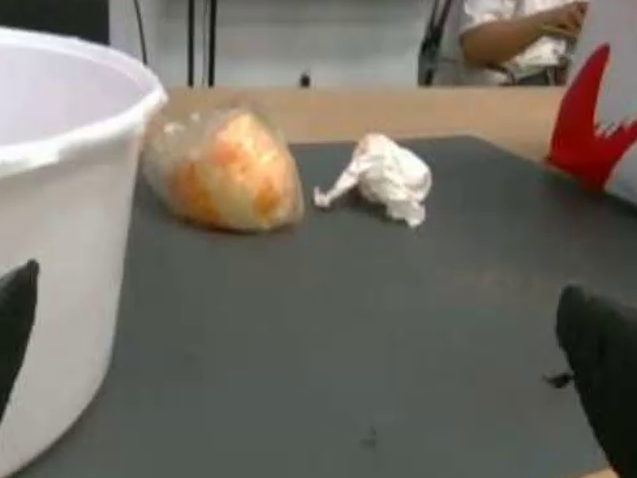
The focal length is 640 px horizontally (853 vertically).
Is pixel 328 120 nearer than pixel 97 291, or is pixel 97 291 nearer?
pixel 97 291

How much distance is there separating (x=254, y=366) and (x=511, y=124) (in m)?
0.587

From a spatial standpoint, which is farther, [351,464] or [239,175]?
[239,175]

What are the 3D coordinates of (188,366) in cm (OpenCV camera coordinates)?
(-5.9, 4.3, 27.9)

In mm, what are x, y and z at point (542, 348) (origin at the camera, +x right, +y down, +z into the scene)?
(113, 42, 335)

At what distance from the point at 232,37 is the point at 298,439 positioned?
3.010 metres

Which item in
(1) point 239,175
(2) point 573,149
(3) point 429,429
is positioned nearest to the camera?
(3) point 429,429

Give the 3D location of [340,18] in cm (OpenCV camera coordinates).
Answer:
(10.2, -84.9, 336.4)

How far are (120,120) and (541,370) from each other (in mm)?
221

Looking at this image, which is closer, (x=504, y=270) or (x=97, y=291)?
(x=97, y=291)

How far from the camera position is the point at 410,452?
25.2 cm

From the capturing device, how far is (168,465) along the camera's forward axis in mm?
224

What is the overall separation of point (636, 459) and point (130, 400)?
199 millimetres

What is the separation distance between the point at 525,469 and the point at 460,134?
50.7 centimetres

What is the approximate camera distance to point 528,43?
1987mm

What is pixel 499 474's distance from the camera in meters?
0.248

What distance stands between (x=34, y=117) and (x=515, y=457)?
247 millimetres

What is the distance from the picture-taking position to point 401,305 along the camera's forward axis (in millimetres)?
358

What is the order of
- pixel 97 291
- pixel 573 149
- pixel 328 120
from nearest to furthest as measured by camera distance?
pixel 97 291, pixel 573 149, pixel 328 120

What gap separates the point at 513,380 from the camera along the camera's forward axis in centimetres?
30.5

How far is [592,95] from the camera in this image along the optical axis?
546 millimetres

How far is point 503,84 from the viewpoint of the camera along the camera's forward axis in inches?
81.70

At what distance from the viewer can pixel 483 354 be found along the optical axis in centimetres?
32.2
